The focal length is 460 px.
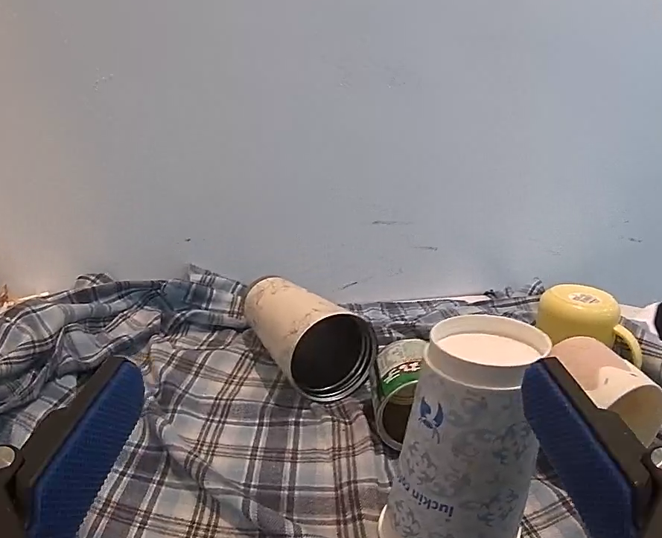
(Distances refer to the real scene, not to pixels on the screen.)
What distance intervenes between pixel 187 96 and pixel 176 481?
0.429 meters

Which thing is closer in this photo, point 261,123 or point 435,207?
point 261,123

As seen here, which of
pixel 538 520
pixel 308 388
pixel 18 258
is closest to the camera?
pixel 538 520

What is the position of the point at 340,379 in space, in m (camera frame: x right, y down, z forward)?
(0.009, 0.103, 0.418)

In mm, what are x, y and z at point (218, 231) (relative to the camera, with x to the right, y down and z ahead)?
(-142, -47, 567)

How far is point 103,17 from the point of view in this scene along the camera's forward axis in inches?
17.75

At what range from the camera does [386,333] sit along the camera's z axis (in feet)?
1.748

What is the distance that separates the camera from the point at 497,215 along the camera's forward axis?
0.649m

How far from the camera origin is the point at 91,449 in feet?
0.270

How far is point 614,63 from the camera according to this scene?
0.628 m

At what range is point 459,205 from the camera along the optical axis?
631mm

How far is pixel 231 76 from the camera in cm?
51.4

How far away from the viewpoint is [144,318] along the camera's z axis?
1.601 feet

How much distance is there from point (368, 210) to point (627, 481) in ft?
1.813

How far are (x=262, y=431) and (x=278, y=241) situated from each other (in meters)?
0.293

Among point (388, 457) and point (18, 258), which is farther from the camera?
point (18, 258)

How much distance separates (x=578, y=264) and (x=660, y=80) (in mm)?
411

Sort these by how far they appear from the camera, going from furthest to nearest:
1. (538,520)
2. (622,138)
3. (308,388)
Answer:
1. (622,138)
2. (308,388)
3. (538,520)

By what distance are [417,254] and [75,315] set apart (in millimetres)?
447

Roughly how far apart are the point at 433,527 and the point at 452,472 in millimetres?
38

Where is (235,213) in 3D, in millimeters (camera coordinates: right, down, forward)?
(-120, -68, 565)

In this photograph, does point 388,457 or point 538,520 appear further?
point 388,457

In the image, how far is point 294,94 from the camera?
1.766ft
